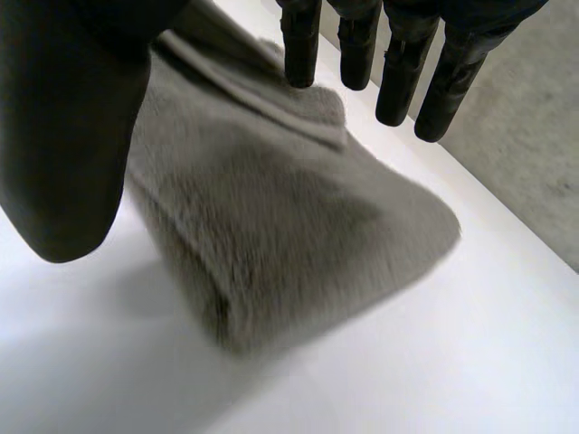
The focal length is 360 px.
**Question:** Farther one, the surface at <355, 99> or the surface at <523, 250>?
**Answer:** the surface at <355, 99>

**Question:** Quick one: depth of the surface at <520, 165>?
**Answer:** approx. 55.5 centimetres

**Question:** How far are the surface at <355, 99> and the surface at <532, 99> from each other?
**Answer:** approx. 26.7 centimetres

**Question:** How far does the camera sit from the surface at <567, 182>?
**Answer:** approx. 51.9 centimetres

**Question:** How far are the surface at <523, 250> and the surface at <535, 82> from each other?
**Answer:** approx. 26.2 centimetres

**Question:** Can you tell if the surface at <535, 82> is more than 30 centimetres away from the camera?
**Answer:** yes

